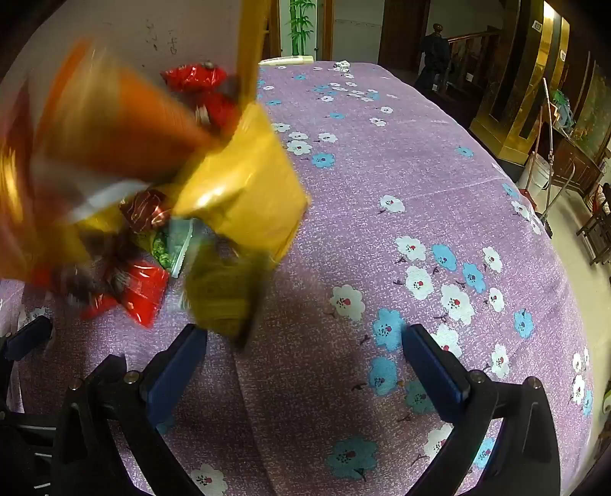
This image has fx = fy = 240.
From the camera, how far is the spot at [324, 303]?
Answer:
about 12.1 cm
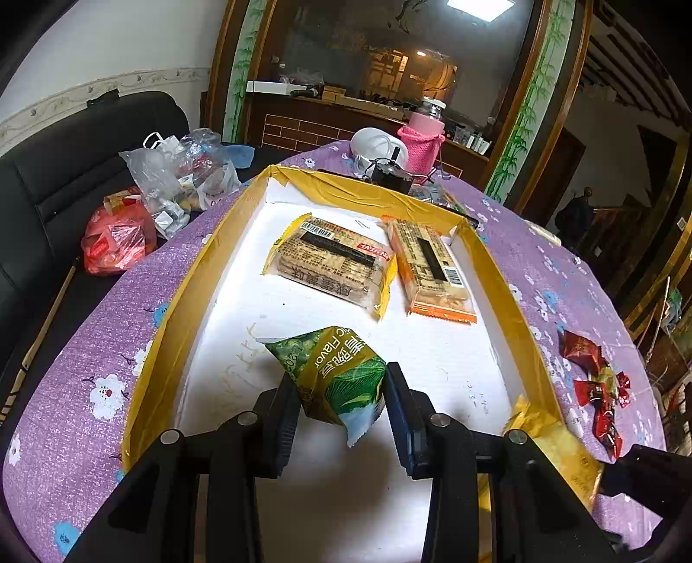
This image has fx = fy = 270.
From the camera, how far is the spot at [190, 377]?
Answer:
about 12.4 cm
